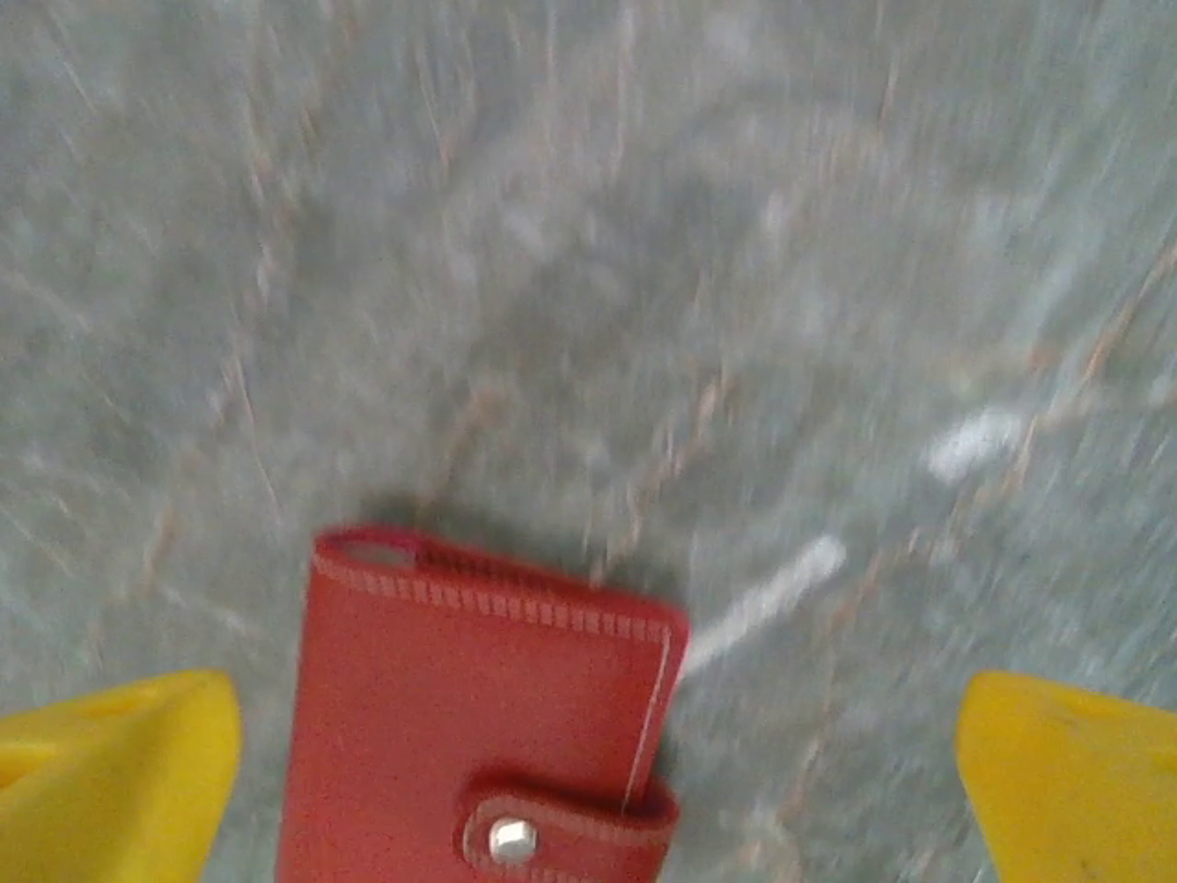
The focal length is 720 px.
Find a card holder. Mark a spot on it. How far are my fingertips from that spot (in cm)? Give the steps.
Where the fingertips would meet: pixel (598, 706), depth ≈ 9.3 cm
Card holder: pixel (484, 694), depth ≈ 14.1 cm
Forward = object depth - fingertip depth = 14.1 - 9.3 = 4.8 cm
Right of the fingertips ≈ -2.2 cm
Down from the fingertips ≈ 1.6 cm
Straight-line distance = √(forward² + right² + down²) = √(4.8² + (-2.2)² + 1.6²) = 5.5 cm
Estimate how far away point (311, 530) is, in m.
0.153
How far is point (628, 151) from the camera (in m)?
0.127
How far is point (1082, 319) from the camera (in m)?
0.126
